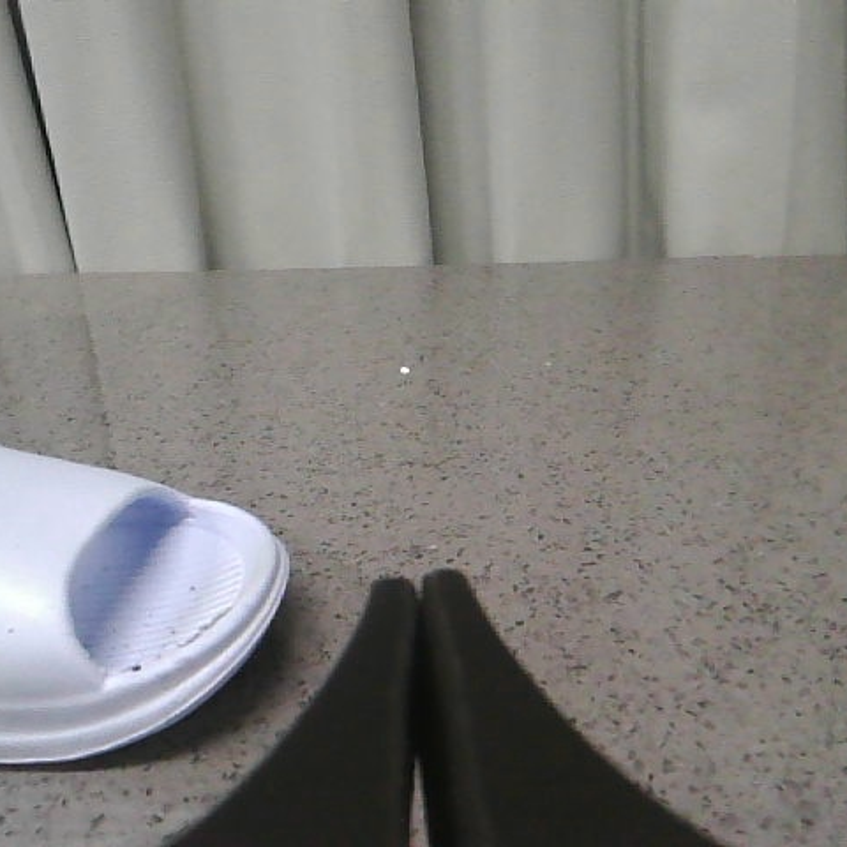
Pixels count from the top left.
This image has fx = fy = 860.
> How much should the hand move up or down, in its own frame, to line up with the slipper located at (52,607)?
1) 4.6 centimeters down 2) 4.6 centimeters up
1
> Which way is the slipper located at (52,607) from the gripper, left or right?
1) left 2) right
1
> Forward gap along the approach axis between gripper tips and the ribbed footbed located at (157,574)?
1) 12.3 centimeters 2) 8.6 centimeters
1
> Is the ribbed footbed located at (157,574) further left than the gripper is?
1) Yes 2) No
1
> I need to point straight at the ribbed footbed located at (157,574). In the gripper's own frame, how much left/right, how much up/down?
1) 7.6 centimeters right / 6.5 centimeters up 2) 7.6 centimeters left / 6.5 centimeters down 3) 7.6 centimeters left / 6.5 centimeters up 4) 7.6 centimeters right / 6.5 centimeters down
2
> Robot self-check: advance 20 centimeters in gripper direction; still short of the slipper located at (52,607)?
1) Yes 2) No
2
